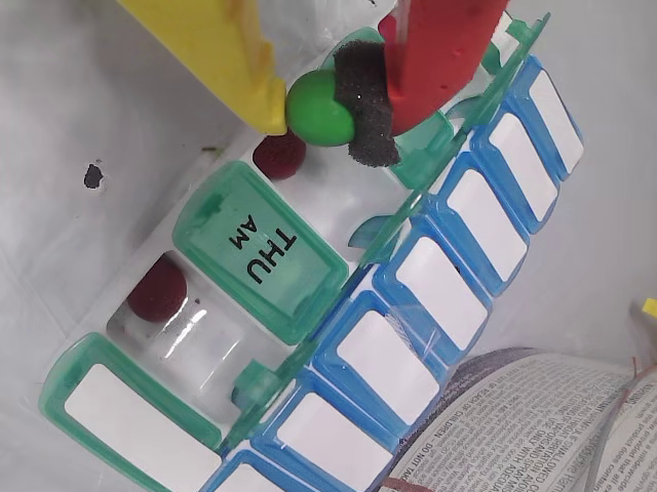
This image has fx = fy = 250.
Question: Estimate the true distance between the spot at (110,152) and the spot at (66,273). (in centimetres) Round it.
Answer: It's about 7 cm.

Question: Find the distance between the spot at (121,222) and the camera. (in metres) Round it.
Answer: I'd say 0.13 m.

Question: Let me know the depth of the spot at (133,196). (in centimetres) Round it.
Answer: About 13 cm.

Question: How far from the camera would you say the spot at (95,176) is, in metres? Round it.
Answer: Approximately 0.13 m.

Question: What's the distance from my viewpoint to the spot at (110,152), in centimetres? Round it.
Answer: About 13 cm.

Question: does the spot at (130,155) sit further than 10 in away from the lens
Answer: no

